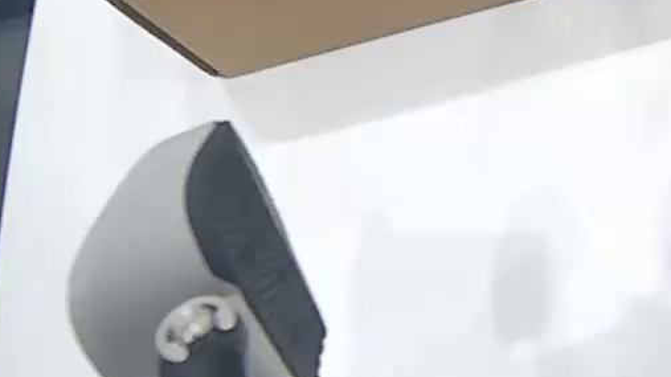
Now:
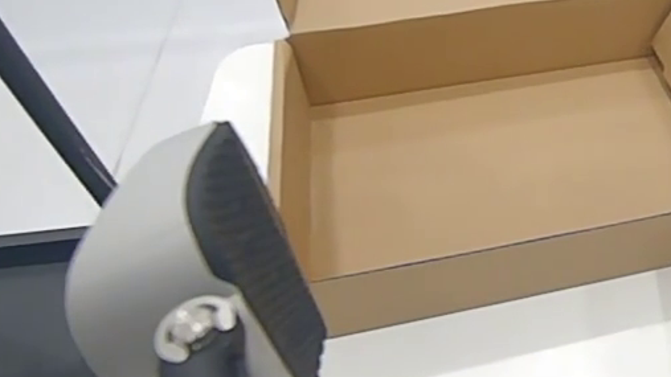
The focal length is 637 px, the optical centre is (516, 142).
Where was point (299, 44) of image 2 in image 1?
out of view
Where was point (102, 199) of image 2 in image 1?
out of view
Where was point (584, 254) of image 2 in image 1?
out of view
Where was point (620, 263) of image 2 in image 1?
out of view
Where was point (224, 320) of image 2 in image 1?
on the gripper
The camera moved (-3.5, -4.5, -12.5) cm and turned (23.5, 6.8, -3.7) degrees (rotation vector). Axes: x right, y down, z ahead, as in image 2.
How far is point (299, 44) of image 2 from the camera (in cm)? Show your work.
Same point in image 1: out of view, so can't triangulate
Depth by eye: about 46.8 cm
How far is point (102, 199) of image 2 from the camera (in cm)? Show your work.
Same point in image 1: out of view, so can't triangulate
Depth by eye: about 63.1 cm
